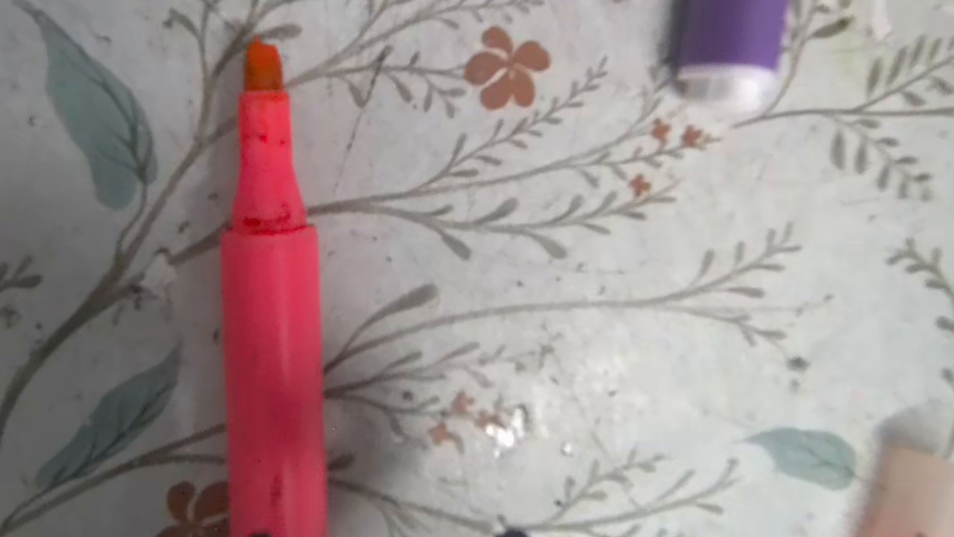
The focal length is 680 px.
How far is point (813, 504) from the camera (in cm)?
13.5
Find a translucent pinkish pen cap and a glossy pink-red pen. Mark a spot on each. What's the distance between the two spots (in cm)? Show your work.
Translucent pinkish pen cap: at (934, 505), depth ≈ 12.9 cm
Glossy pink-red pen: at (270, 245), depth ≈ 9.8 cm
Difference across the image ≈ 13.0 cm
Depth difference = 12.9 − 9.8 = 3.1 cm
Distance = √(difference across the image² + depth difference²) = √(13.0² + 3.1²) = 13.4 cm
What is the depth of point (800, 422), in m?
0.133
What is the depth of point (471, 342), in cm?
11.9
